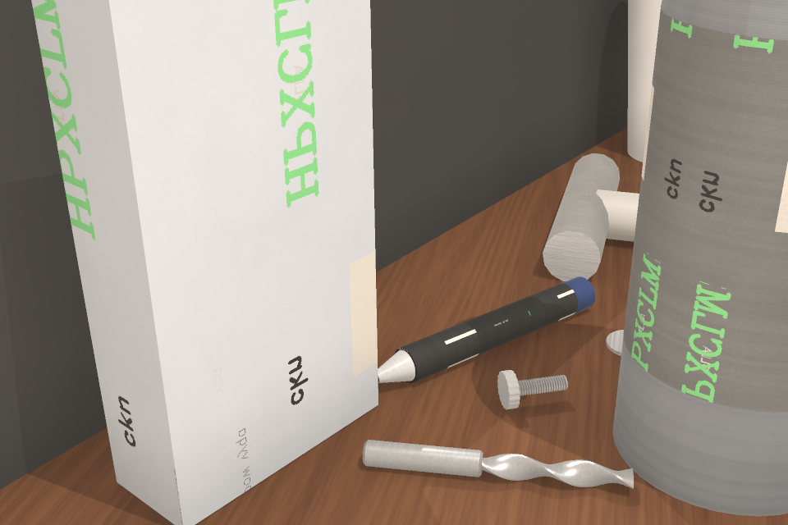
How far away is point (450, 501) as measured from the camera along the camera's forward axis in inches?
11.98

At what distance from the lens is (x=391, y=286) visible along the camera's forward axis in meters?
0.440

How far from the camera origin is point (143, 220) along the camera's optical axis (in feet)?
0.806

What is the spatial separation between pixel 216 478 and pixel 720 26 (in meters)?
0.199

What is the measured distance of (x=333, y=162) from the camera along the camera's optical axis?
295mm

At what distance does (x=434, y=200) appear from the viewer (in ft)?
1.569

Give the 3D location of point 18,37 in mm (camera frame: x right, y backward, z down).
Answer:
(-110, -275, -66)

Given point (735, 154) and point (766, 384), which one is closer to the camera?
point (735, 154)

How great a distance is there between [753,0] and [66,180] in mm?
190

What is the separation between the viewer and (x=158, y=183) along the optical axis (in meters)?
0.246

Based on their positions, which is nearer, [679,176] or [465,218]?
[679,176]

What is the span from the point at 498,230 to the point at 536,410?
6.47 inches

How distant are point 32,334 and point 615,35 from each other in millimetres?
424

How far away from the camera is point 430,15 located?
433 millimetres

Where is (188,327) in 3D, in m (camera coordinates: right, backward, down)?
(-0.059, -0.269, 0.019)

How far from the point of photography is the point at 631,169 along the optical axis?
0.577 m

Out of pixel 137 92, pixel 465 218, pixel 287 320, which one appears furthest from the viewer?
pixel 465 218

